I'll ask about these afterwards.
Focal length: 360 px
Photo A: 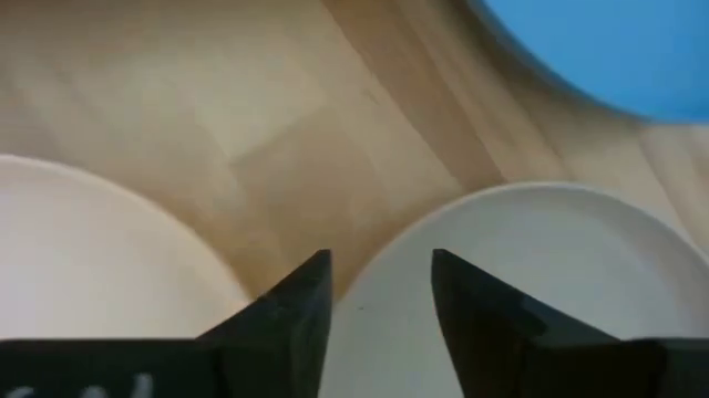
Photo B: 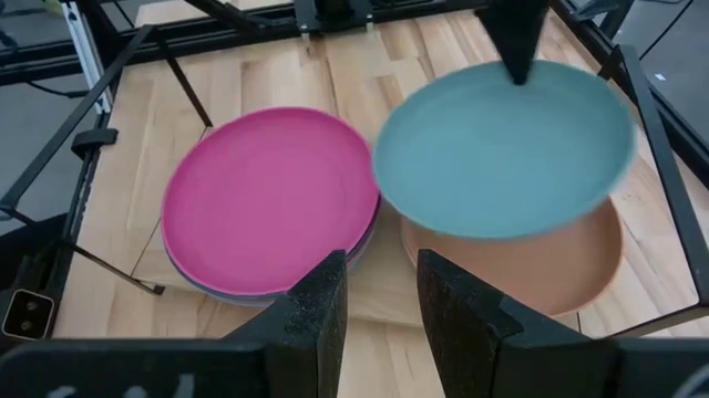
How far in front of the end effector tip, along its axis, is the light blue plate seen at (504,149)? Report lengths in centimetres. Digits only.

17.7

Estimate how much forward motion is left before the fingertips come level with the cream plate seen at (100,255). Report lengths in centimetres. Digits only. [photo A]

1.2

